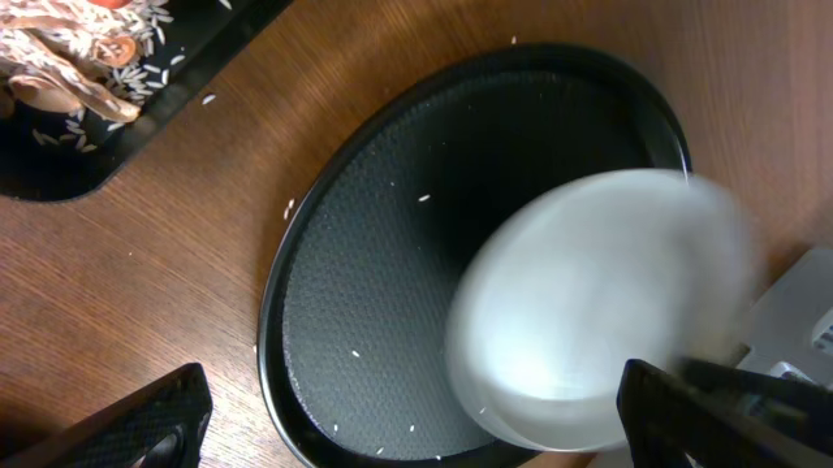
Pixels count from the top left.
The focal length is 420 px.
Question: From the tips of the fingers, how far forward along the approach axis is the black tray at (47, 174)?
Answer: 0.090 m more.

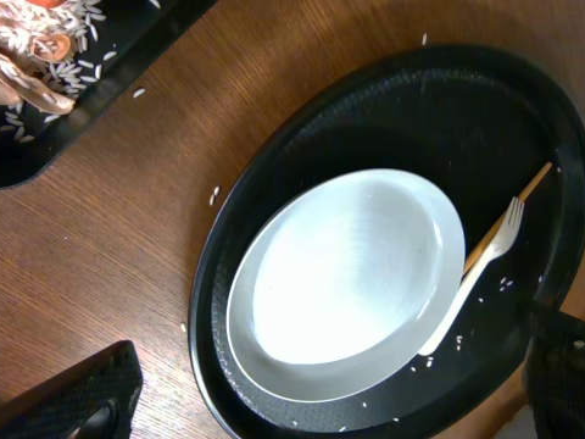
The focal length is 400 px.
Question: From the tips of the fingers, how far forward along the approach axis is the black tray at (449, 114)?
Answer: 0.210 m more.

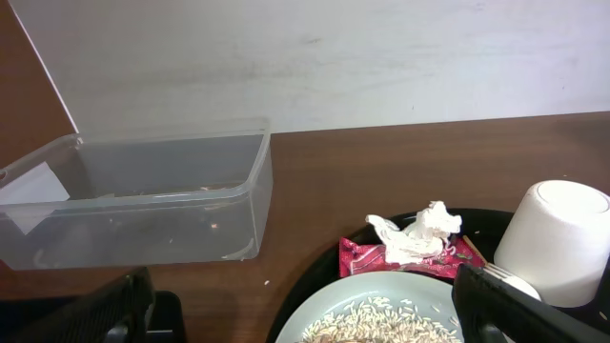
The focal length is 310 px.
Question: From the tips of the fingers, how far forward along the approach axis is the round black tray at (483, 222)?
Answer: 0.204 m more.

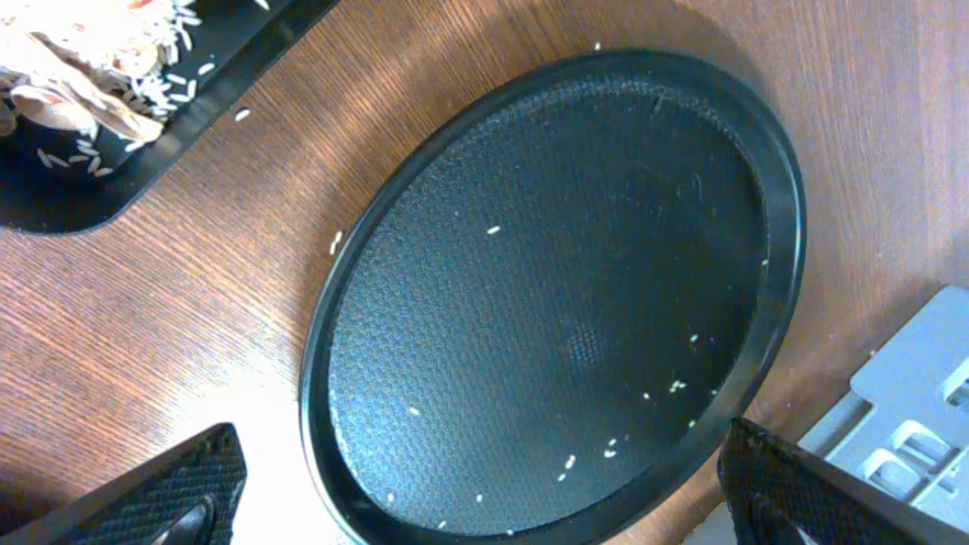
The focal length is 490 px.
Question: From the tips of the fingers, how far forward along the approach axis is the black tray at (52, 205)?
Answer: 0.087 m more.

